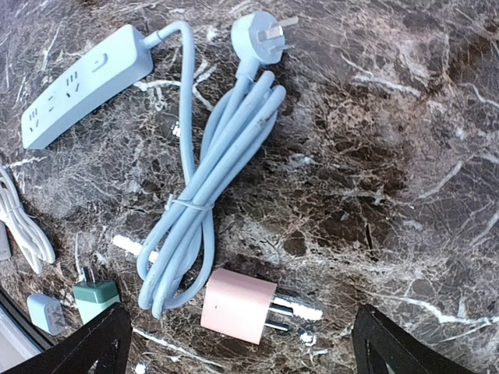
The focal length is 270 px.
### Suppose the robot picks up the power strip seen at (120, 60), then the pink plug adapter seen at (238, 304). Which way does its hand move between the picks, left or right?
Right.

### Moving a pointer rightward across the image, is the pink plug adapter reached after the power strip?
Yes.

